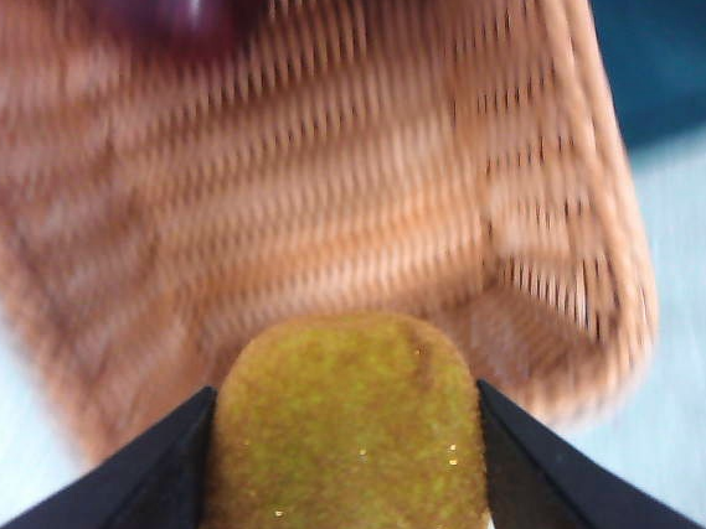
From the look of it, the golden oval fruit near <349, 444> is 3.7 inches from the camera.
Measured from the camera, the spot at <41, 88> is 7.9 inches away.
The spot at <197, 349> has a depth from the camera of 9.5 inches.
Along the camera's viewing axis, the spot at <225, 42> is 7.5 inches out.
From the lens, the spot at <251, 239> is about 9.3 inches away.
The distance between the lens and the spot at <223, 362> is 9.7 inches.
